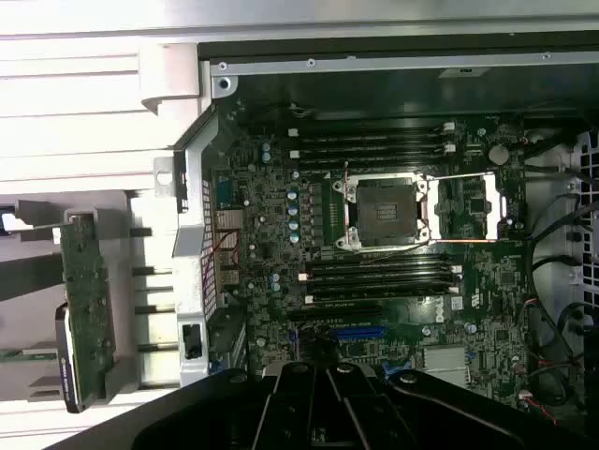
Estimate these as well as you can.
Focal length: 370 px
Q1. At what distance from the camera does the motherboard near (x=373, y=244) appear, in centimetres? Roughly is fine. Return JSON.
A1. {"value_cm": 36}

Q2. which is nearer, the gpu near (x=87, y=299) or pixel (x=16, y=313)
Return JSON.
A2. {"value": "gpu near (x=87, y=299)"}

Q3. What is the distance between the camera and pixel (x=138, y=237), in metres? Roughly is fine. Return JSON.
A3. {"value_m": 0.37}

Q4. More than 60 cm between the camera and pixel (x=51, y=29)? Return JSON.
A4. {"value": false}

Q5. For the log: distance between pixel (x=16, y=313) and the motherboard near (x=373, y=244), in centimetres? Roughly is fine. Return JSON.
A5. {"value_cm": 36}

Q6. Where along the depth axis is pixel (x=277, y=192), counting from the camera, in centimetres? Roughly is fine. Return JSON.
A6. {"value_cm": 36}

